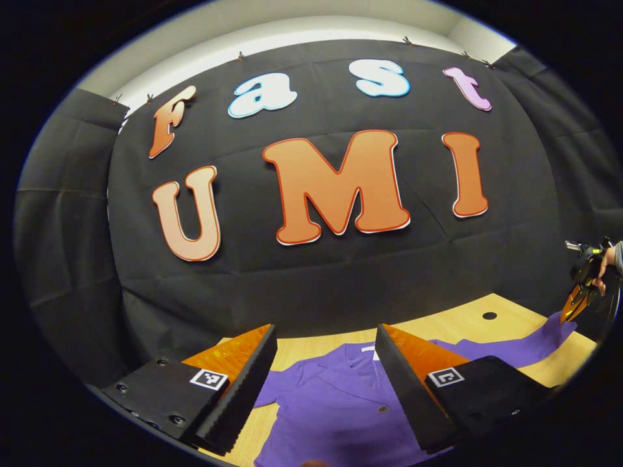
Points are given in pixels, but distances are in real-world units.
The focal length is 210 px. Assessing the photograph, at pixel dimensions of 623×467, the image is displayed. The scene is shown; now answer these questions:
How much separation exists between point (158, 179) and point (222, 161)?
31.4 centimetres

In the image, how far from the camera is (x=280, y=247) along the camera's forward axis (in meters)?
0.621

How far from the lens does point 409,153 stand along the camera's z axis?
528 mm

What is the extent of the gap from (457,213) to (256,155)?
66.6cm

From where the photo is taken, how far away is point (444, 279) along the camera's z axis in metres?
0.610

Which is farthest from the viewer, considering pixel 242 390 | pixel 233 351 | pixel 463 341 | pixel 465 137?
pixel 465 137

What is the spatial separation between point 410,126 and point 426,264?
510 millimetres

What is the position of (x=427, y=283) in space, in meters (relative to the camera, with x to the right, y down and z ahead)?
(0.398, 0.192, 0.615)

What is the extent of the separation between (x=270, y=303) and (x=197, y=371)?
0.647 meters

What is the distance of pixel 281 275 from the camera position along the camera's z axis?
64.5cm

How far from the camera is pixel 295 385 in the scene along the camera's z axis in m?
0.400

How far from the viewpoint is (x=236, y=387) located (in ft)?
0.208

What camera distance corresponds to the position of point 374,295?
0.649 m

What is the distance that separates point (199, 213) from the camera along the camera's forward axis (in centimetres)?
60.7

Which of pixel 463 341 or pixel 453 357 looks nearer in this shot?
pixel 453 357

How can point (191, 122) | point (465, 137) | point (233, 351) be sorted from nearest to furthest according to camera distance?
point (233, 351) → point (465, 137) → point (191, 122)

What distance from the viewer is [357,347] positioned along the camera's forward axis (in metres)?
0.569

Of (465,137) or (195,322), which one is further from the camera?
(195,322)

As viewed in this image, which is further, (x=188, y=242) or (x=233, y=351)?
(x=188, y=242)

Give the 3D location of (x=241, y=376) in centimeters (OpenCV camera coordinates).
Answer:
(-3.5, 7.9, 7.4)

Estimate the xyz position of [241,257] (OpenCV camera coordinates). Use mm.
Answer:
(-226, 85, 635)

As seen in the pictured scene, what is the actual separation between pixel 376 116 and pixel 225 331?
3.431 feet

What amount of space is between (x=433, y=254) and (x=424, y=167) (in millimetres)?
319
